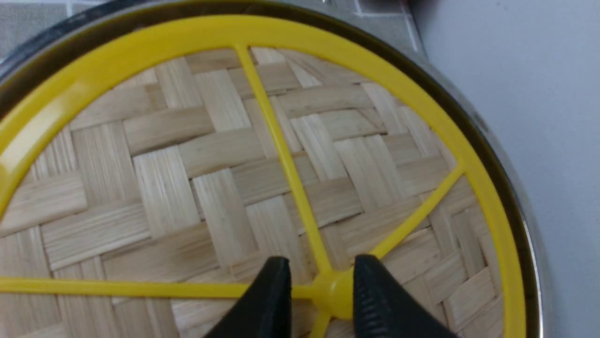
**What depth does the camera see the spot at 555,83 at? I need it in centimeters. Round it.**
23 cm from the camera.

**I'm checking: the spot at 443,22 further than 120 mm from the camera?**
Yes

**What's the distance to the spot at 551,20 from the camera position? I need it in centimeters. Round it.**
About 23 cm from the camera.

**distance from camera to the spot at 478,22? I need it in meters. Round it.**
The spot at 478,22 sits about 0.27 m away.

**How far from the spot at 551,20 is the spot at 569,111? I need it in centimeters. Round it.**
Around 5 cm, point to point.

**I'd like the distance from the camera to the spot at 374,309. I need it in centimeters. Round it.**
9 cm, roughly.

